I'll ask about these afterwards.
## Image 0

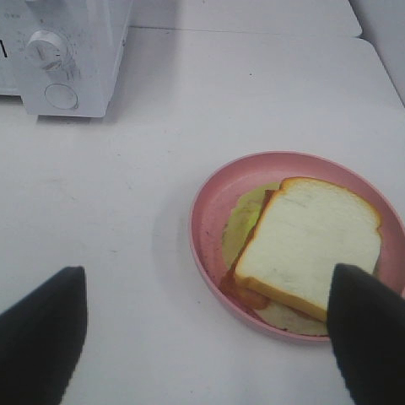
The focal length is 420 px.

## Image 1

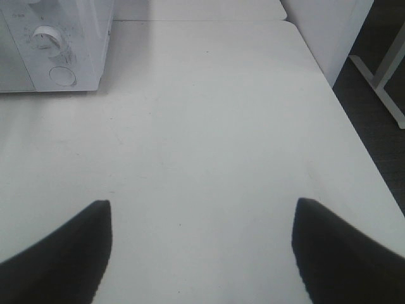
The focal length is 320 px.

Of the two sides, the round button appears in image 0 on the left.
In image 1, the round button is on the left.
